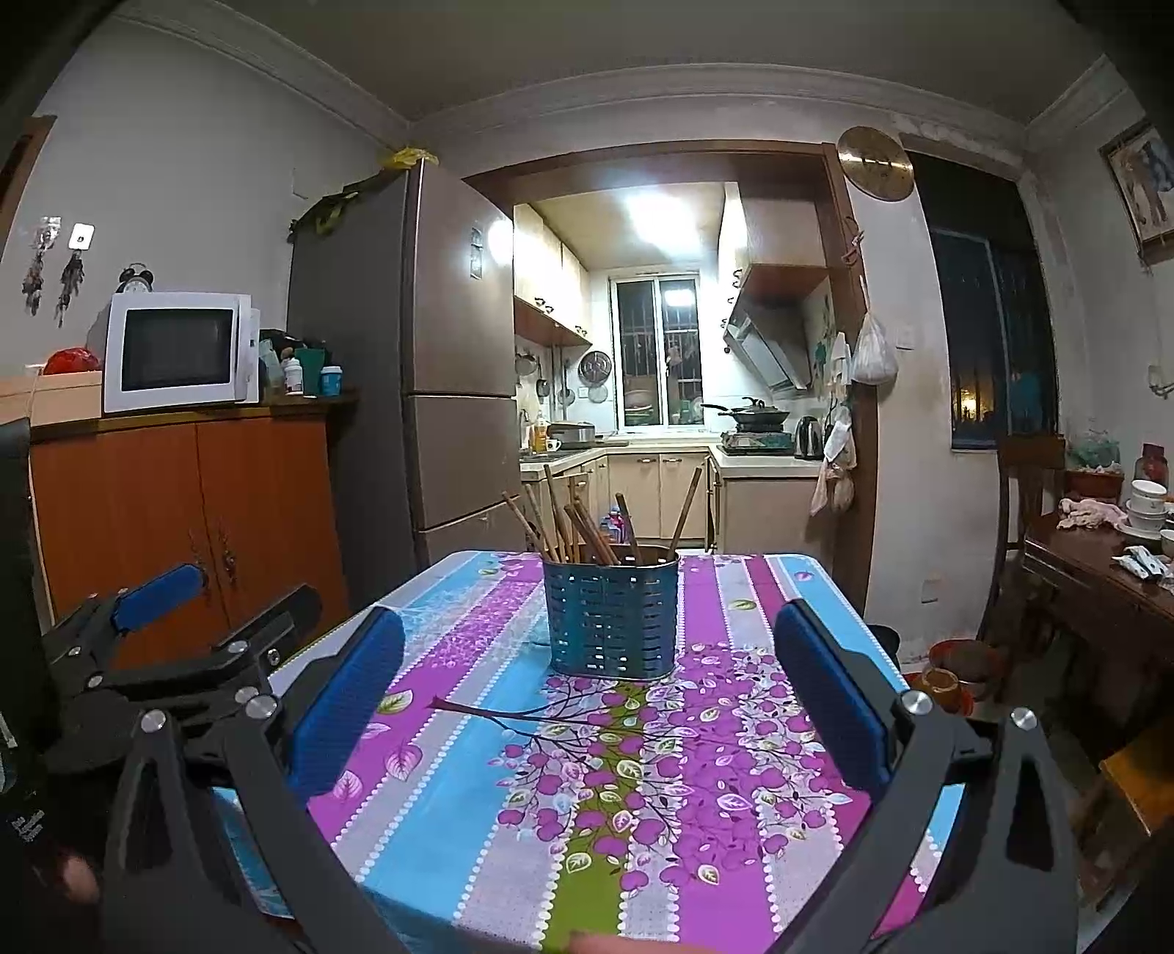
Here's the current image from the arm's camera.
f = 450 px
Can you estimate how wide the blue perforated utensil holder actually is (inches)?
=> Looks like 5.6 inches.
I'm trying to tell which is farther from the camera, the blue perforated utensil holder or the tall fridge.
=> I think the tall fridge.
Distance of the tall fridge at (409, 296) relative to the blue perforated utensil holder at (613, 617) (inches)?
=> That's roughly 38.3 inches.
